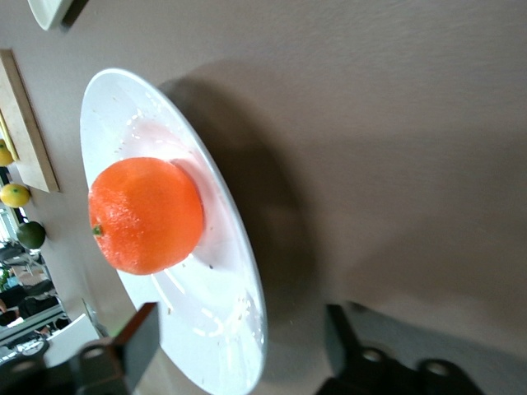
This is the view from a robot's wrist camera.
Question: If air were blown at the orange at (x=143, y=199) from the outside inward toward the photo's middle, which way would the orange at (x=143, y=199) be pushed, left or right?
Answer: right

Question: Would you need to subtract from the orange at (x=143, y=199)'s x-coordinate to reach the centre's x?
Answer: no

